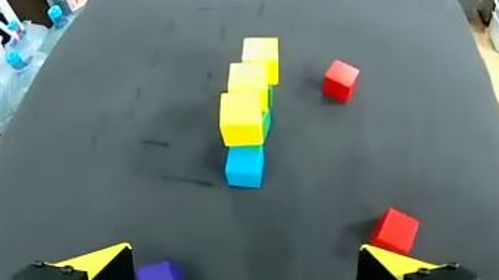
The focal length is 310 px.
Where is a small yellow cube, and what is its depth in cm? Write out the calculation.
Pixel: (248, 77)
Edge pixels: (227, 86), (268, 86)
Apparent span = 268 - 227 = 41 px
True span ≈ 3.2 cm
Distance = focal length · true span / apparent span = 310 · 3.2 / 41 = 24.2 cm
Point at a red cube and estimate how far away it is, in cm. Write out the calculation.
Pixel: (342, 77)
Edge pixels: (331, 98), (348, 65)
Apparent span = √((348 - 331)² + (98 - 65)²) = 37 px
True span ≈ 4.0 cm
Distance = focal length · true span / apparent span = 310 · 4.0 / 37 = 33.5 cm
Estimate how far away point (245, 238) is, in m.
0.265
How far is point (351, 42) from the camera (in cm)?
37.8
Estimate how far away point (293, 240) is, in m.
0.259
